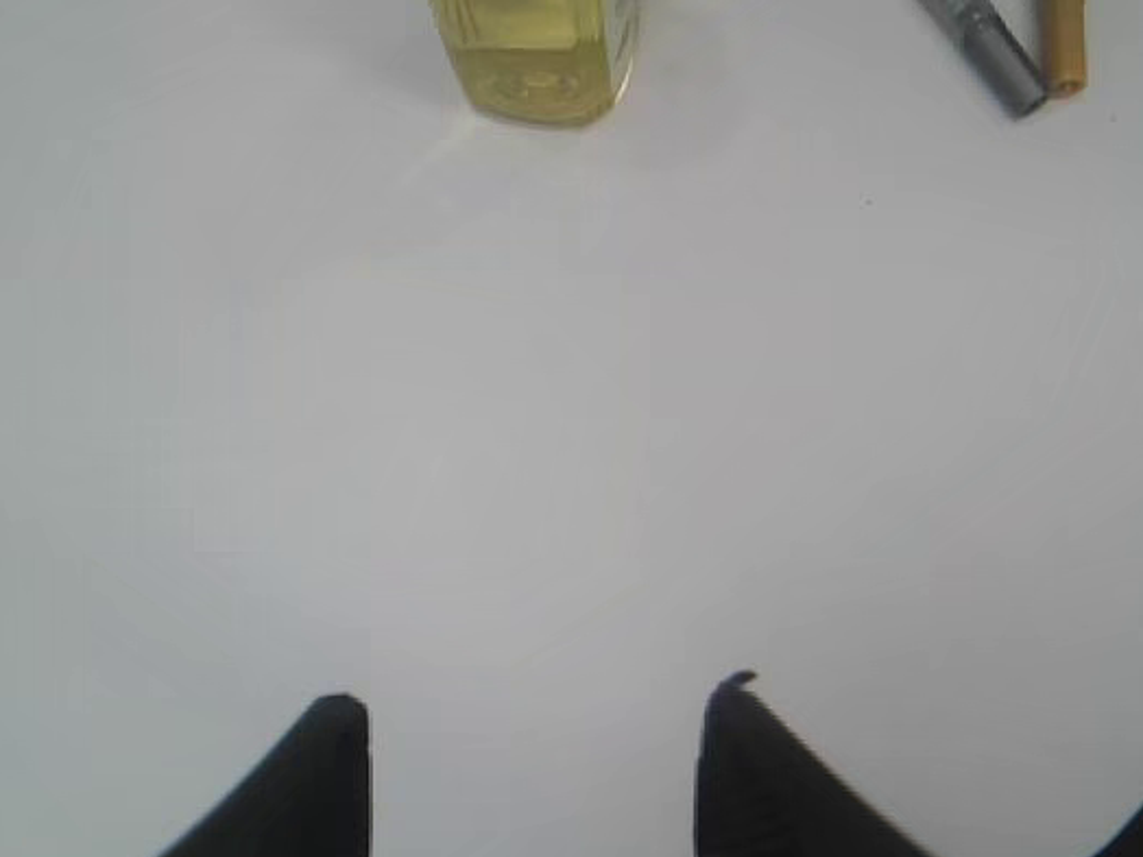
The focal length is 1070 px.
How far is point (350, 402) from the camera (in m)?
0.382
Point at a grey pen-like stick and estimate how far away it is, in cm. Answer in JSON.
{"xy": [1026, 92], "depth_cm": 35.8}
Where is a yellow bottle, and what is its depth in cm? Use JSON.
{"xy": [533, 59], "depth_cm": 35.6}
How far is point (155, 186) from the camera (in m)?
0.406
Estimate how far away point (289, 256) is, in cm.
39.4
